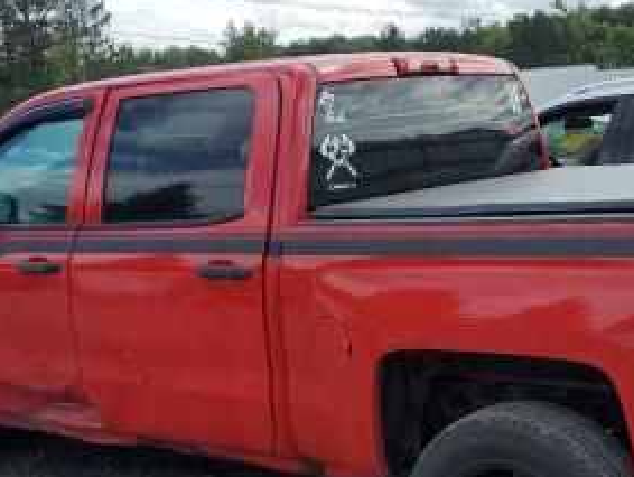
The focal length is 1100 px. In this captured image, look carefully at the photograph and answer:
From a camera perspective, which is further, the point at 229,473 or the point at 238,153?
the point at 229,473

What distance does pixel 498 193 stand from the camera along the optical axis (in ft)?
12.9

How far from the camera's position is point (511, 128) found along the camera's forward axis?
5.00m

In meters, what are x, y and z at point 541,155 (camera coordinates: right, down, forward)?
(1.06, -0.39, 5.18)

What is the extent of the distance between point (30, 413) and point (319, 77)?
2089mm

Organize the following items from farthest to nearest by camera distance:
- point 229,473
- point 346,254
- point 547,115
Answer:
point 547,115, point 229,473, point 346,254

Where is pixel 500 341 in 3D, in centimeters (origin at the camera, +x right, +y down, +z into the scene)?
(54, 30, 320)

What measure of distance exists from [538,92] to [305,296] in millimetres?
41028

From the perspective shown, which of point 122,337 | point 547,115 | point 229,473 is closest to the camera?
point 122,337

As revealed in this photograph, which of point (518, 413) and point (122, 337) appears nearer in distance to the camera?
point (518, 413)

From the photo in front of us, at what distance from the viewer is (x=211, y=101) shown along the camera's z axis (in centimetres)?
428

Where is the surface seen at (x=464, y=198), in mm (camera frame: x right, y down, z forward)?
(513, -139, 3804)

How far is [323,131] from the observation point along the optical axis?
159 inches

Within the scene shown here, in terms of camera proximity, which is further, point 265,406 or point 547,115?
point 547,115

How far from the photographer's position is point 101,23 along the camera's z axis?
80066 millimetres

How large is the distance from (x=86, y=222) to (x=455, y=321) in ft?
6.25

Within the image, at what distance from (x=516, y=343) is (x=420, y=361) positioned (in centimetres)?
55

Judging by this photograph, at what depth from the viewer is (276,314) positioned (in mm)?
3833

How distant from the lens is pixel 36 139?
499 centimetres

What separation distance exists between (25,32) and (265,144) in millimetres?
74783

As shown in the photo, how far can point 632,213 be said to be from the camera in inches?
116

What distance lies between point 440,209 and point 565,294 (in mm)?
580

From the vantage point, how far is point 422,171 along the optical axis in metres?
4.42
